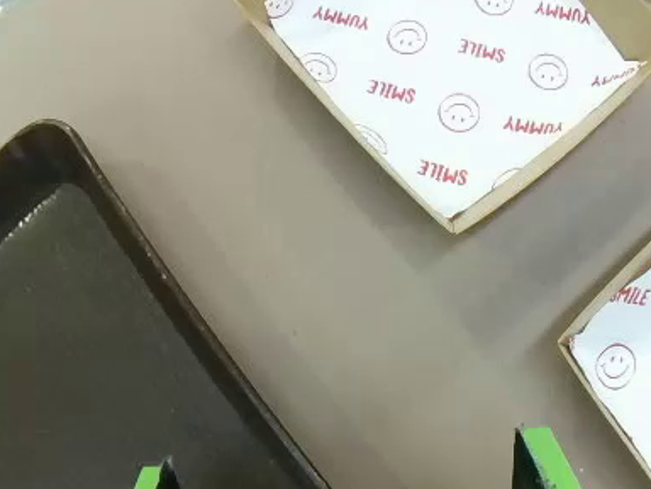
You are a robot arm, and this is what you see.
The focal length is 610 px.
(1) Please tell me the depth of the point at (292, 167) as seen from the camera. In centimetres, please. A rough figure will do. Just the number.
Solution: 26
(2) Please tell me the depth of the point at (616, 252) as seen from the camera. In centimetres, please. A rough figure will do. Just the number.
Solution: 24
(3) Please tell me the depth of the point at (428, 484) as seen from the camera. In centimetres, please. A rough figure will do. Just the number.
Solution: 23
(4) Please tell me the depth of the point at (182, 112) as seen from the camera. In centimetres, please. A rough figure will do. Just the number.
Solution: 27
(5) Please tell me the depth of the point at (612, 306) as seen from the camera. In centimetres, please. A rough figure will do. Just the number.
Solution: 23
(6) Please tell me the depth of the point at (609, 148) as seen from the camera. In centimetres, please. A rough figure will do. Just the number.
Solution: 24
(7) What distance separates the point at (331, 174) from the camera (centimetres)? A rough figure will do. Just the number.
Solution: 26
